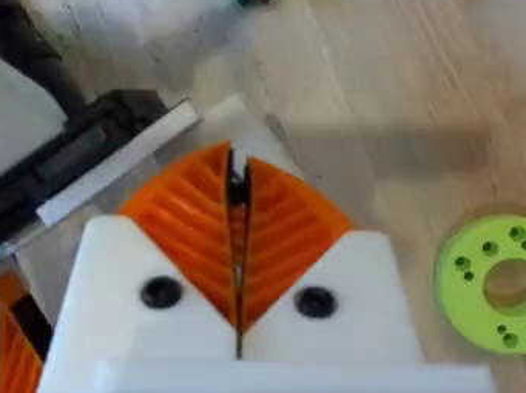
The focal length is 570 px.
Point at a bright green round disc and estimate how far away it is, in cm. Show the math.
Pixel: (517, 325)
Edge pixels: (511, 214), (511, 353)
Apparent span = 353 - 214 = 139 px
Physical span ≈ 9.0 cm
Distance = focal length * physical span / apparent span = 570 * 9.0 / 139 = 36.9 cm
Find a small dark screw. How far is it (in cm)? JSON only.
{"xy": [161, 293], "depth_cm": 12.9}
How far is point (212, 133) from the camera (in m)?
0.21
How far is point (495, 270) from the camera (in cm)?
37.4
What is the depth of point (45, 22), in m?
0.41
